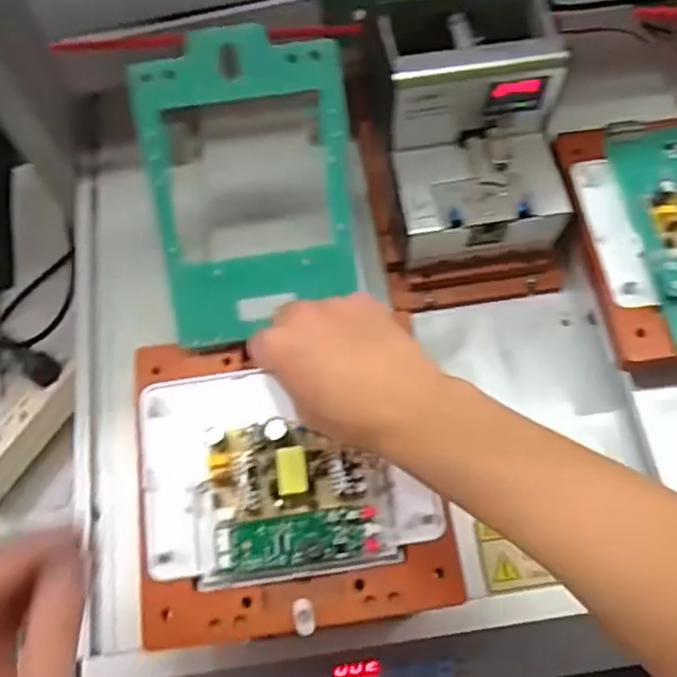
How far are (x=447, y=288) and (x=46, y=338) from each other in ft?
1.266

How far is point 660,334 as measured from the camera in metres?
0.478

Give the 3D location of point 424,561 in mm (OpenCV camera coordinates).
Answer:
(54, 139, 430)

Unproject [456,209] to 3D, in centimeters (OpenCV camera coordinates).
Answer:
(8.6, -9.3, 49.9)

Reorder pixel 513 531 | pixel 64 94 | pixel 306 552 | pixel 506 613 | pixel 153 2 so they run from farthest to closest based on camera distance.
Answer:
1. pixel 153 2
2. pixel 64 94
3. pixel 506 613
4. pixel 306 552
5. pixel 513 531

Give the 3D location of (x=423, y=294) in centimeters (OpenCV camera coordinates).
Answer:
(6.8, -3.6, 55.5)

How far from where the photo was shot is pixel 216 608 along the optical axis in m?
0.417

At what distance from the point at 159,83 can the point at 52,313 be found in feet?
1.063

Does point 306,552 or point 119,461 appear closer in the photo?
point 306,552

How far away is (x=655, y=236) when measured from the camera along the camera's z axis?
50.4 cm

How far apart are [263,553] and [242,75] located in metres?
0.303

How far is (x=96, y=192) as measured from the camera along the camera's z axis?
1.965 feet

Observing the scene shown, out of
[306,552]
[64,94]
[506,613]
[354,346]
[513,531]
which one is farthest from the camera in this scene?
[64,94]

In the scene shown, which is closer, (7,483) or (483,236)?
(483,236)

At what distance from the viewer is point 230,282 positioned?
1.509ft

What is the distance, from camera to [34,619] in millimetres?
284

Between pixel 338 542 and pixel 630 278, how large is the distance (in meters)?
0.278

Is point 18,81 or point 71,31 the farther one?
point 71,31

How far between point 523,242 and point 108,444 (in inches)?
13.99

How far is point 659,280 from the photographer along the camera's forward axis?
489mm

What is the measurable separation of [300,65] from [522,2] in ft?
0.625

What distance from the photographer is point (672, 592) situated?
0.952ft

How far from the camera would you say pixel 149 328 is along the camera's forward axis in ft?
1.904
